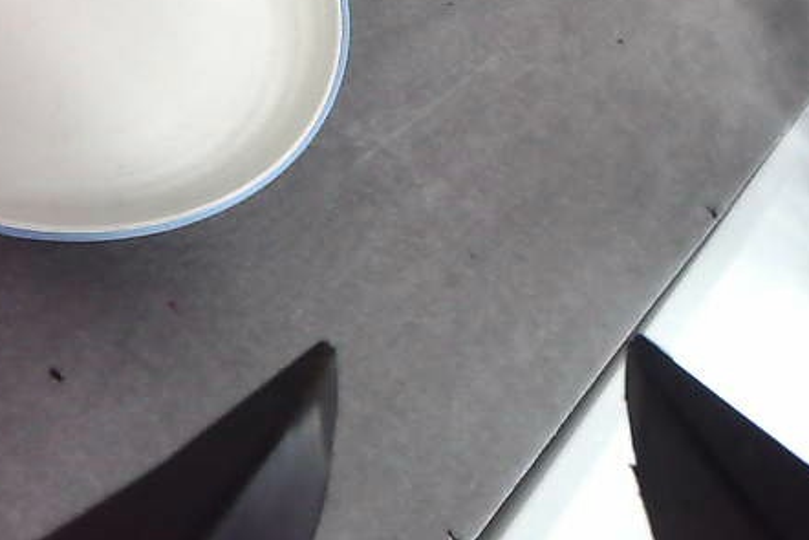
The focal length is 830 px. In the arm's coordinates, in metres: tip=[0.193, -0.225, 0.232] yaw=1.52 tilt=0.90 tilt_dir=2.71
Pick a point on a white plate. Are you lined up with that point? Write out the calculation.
White plate: pixel (118, 15)
Going straight down, the gripper lands at: (233, 487)
Offset right in the picture: about -0.068 m
Offset up in the picture: about 0.159 m
Picture right, in the arm's axes = (cos(yaw), sin(yaw)) = (cos(1.52), sin(1.52)) = (0.051, 0.999)
Picture up, in the arm's axes = (-sin(yaw), cos(yaw)) = (-0.999, 0.051)
Move = offset right * picture right + offset up * picture up = -0.068 * (0.051, 0.999) + 0.159 * (-0.999, 0.051) = (-0.162, -0.060) m
Goal = tip + move = (0.193, -0.225) + (-0.162, -0.060) = (0.031, -0.285) m
Distance to move = sqrt((-0.162)^2 + (-0.060)^2) = 0.173 m
Lined up (within 0.02 m)? 0.173 >= 0.02, so no
